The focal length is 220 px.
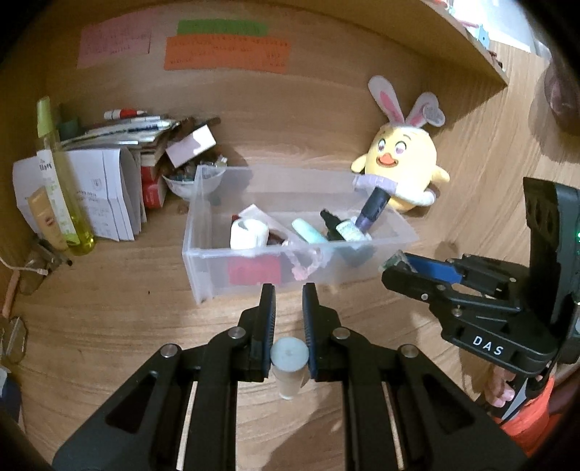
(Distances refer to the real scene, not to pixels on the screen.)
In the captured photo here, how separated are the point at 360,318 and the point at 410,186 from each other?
25.5 cm

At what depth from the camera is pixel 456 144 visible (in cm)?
32.7

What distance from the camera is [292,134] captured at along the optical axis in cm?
39.9

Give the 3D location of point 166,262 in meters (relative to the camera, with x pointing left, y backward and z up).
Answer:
(0.152, -0.244, -0.035)

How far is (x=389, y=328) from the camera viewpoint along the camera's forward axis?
224mm

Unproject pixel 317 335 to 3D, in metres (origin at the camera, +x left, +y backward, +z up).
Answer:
(-0.011, -0.079, -0.039)

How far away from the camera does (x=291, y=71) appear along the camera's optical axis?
0.313 metres

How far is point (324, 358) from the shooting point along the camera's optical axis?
0.229ft

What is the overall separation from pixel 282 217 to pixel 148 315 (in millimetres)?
239

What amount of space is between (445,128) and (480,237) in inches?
9.18

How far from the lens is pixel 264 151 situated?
40.6cm

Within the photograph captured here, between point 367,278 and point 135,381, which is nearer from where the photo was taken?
point 135,381

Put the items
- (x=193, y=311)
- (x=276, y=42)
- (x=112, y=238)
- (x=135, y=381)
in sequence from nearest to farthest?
(x=135, y=381), (x=193, y=311), (x=112, y=238), (x=276, y=42)

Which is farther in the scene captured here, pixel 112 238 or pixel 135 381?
pixel 112 238

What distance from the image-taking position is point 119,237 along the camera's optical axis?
24.3 centimetres

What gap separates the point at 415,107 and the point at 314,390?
1.696ft

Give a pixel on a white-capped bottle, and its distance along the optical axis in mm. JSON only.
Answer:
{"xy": [290, 364], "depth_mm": 75}

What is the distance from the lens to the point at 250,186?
314 millimetres
